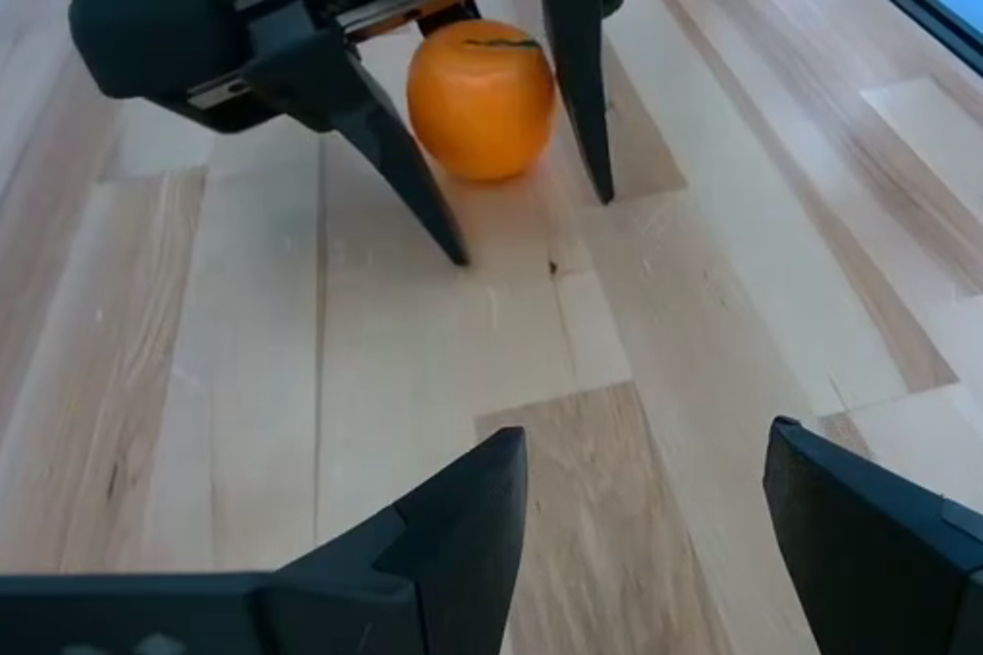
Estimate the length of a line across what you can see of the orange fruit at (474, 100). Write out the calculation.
Physical size: about 4.8 cm
Opposite edges: (408, 100), (553, 100)
Apparent size = 553 - 408 = 145 px
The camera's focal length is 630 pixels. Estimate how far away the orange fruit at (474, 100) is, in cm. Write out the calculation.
Distance from the camera = focal length * physical size / apparent size = 630 * 4.8 / 145 = 20.9 cm
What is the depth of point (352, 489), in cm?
16.7
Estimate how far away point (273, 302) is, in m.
0.209
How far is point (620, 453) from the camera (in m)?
0.171
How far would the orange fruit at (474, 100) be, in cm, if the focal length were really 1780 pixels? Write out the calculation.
Distance from the camera = focal length * physical size / apparent size = 1780 * 4.8 / 145 = 58.9 cm
